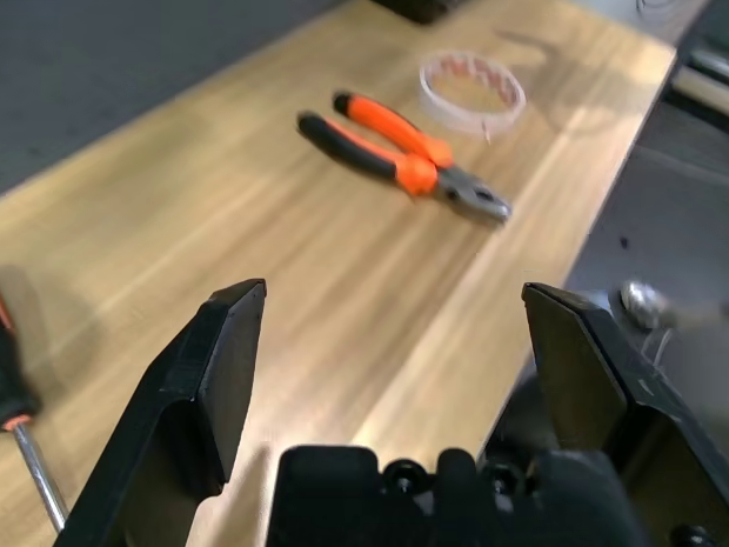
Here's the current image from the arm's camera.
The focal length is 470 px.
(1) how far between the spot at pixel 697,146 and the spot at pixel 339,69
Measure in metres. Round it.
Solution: Approx. 1.50 metres.
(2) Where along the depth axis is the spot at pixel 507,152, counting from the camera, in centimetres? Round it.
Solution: Approx. 35 centimetres.
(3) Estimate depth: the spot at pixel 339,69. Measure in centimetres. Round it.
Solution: Approx. 37 centimetres.
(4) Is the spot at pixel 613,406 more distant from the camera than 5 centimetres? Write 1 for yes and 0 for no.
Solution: 1
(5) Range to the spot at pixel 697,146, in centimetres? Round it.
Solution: Approx. 142 centimetres.
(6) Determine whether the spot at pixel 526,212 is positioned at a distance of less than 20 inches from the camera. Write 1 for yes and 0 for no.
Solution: 1
